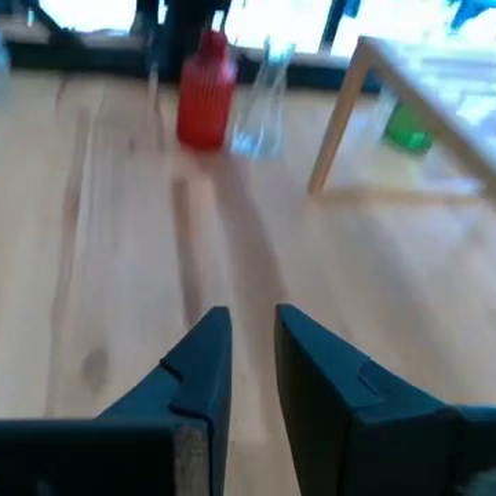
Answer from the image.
- approx. length of the red bottle at x=210, y=68: 123 millimeters
- width across the red bottle at x=210, y=68: 56 millimeters
- lens-to-red bottle at x=210, y=68 distance: 462 millimeters
